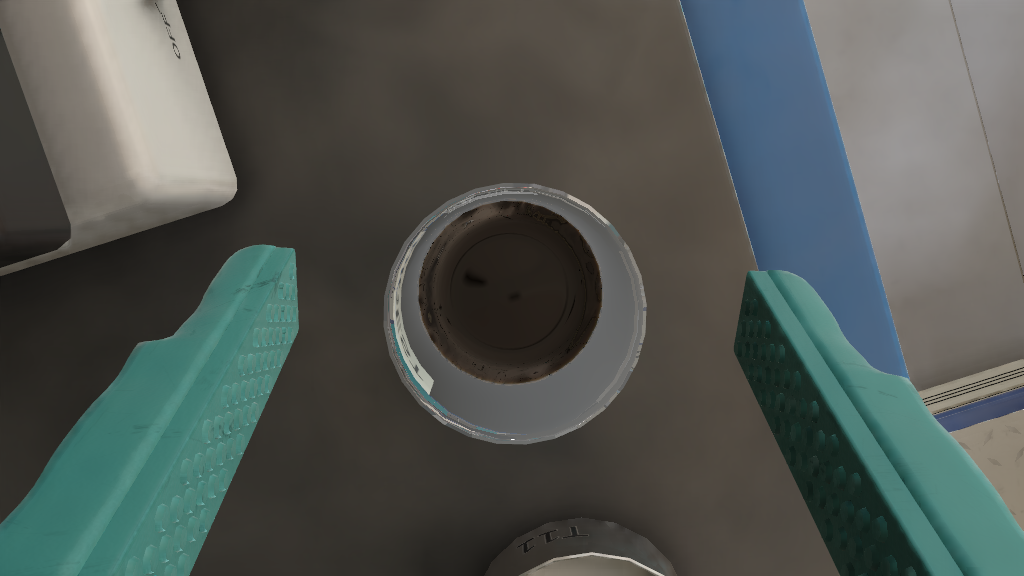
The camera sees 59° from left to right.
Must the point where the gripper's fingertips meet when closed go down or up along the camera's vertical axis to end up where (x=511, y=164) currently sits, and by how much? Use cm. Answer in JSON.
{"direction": "up", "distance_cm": 3.7}

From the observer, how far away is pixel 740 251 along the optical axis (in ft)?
0.856

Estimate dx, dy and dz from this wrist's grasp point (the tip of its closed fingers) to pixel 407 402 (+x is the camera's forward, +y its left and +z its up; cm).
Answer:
(9.4, 3.1, -3.1)

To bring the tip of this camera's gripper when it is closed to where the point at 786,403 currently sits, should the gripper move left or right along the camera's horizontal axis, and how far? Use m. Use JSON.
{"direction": "right", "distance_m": 0.040}

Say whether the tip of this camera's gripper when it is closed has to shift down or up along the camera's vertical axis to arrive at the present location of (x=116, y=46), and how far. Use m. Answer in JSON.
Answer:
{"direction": "up", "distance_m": 0.051}

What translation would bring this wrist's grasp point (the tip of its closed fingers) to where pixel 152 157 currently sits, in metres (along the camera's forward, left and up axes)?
(0.017, 0.074, 0.029)

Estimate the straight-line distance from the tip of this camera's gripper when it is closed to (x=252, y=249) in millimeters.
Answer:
48

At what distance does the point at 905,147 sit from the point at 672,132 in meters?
0.963

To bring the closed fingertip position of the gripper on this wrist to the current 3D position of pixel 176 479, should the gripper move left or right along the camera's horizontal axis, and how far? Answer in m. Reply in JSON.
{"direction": "left", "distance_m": 0.040}

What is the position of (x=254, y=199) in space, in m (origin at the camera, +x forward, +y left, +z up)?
(0.257, 0.072, 0.025)

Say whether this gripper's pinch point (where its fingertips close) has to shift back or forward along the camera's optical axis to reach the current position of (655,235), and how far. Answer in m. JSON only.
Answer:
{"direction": "forward", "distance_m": 0.092}

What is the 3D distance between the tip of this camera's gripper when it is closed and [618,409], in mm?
105

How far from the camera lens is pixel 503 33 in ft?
0.835

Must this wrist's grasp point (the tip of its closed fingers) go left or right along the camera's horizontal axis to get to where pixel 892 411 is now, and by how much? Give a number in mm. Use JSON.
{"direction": "right", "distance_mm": 49}

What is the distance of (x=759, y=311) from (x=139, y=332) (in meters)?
0.180

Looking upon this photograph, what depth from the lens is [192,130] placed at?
8.53 inches

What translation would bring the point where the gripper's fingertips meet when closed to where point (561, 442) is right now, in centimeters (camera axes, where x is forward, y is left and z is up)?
(9.6, -1.3, -4.2)

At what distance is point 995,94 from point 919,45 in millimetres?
111

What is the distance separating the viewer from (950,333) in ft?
3.706

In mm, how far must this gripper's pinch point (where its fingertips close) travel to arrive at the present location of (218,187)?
98
